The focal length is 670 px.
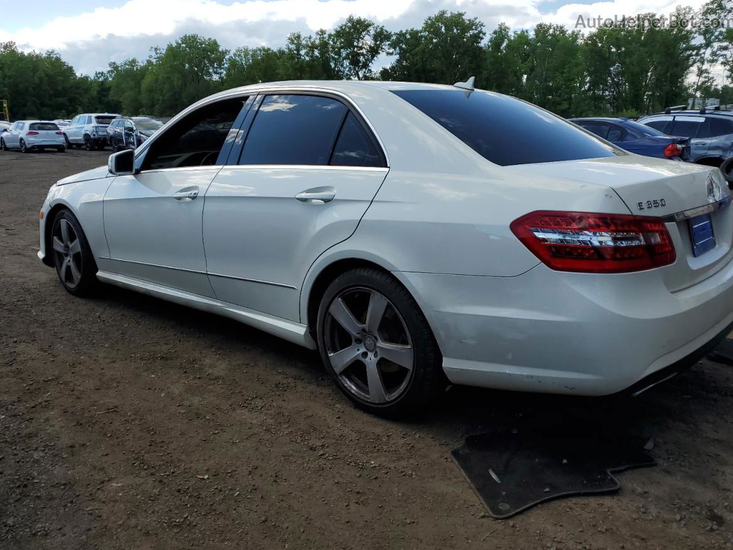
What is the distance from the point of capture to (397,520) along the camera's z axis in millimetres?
2516

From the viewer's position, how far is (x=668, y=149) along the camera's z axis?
38.8 ft

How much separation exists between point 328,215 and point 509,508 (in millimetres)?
1580

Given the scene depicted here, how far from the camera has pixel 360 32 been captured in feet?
241

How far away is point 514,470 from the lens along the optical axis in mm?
2803

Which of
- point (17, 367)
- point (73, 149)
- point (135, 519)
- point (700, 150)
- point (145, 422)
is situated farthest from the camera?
point (73, 149)

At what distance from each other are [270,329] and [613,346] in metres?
1.96

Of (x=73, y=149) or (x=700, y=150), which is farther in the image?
(x=73, y=149)

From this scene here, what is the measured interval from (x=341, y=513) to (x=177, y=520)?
61cm

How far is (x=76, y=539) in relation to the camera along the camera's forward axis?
2.39 meters

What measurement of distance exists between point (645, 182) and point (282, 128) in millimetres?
2002

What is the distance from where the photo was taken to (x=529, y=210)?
8.62 ft

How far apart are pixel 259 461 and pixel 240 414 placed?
1.66ft

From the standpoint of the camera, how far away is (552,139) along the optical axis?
3.44 m

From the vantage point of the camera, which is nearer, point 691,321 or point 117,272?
point 691,321

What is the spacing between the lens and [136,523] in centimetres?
249

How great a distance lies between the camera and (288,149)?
370 centimetres

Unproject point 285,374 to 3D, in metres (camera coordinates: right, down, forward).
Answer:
(-0.47, 0.58, 3.94)

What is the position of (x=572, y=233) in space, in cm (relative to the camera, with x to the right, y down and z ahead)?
(78, -16, 254)

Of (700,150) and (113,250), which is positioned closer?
(113,250)

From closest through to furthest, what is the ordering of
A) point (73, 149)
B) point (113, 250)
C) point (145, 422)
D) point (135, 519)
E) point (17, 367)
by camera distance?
1. point (135, 519)
2. point (145, 422)
3. point (17, 367)
4. point (113, 250)
5. point (73, 149)

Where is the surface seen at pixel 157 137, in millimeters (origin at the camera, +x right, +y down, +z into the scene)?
(-1419, -937, 4596)

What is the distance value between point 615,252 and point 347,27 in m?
75.6
